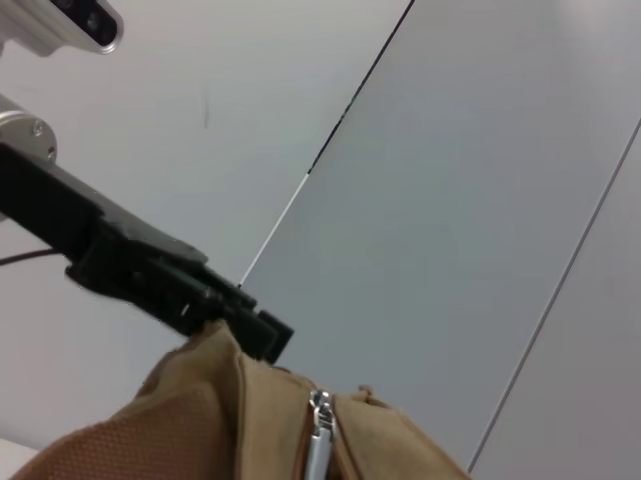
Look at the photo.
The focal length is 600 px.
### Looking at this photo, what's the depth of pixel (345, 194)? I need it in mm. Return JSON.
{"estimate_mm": 775}

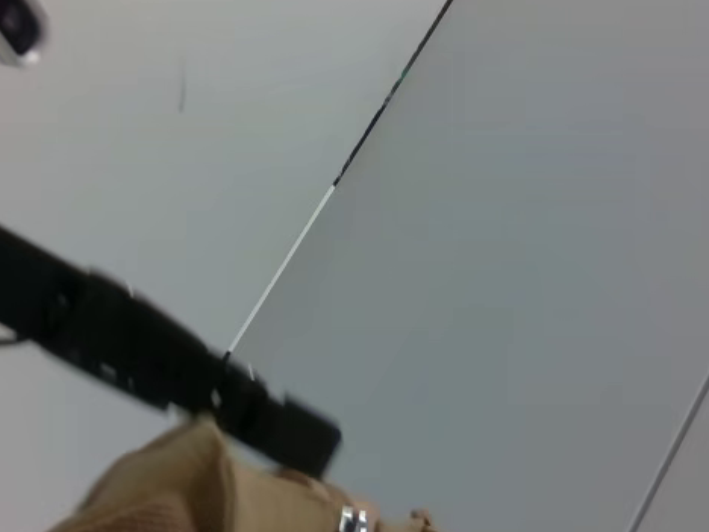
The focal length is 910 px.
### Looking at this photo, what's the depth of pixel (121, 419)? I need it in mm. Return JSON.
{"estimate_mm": 756}

